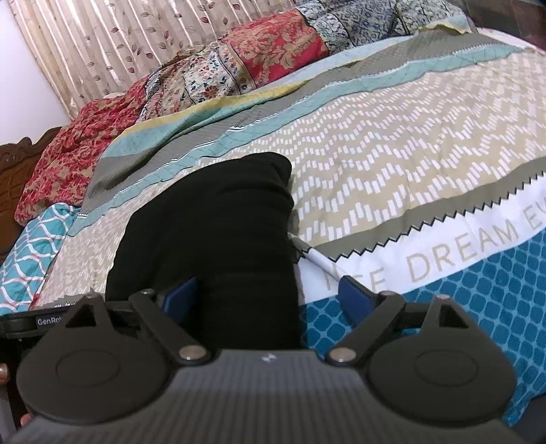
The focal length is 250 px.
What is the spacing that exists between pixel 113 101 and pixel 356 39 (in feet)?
3.51

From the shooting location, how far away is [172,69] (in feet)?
2.69

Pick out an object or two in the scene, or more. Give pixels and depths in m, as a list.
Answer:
- pants (208, 222): 0.168 m

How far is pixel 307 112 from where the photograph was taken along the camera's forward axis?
1.283 feet

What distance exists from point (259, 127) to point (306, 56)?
304mm

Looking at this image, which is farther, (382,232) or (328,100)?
(328,100)

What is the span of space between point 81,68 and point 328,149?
5.272 ft

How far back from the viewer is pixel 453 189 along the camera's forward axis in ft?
0.52

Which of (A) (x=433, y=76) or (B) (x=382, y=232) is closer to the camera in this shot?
(B) (x=382, y=232)

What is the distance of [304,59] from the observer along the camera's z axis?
569mm

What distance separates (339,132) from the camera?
299 mm

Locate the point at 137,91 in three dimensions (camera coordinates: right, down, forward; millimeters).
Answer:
(-557, -541, 884)

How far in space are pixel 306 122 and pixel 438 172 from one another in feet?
0.79

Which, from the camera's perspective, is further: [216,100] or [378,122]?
[216,100]

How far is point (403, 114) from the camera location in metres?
0.26

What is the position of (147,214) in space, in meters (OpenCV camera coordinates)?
(-0.110, -0.003, 0.215)

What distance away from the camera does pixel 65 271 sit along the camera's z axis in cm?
46.1

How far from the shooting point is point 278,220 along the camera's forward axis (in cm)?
17.8
